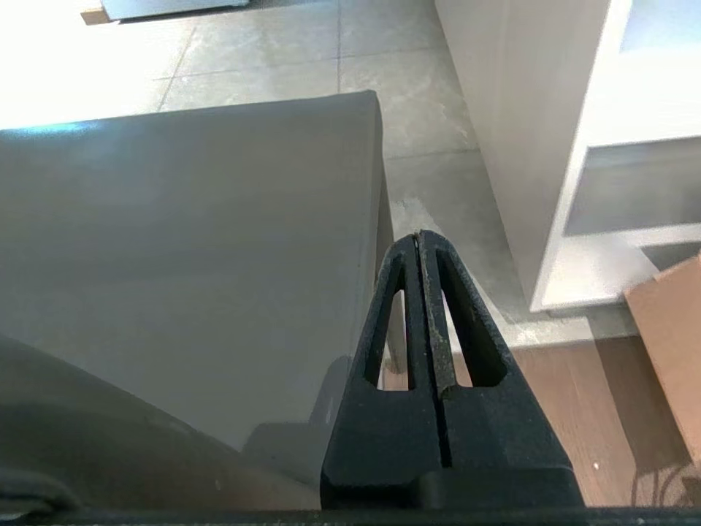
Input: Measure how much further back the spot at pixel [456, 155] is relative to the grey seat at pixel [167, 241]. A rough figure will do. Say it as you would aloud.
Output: nine hundred twenty millimetres
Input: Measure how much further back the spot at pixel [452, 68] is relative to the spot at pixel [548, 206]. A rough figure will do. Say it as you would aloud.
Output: nine hundred two millimetres
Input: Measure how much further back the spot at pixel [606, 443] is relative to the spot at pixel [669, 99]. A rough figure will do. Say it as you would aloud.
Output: two hundred twenty-one millimetres
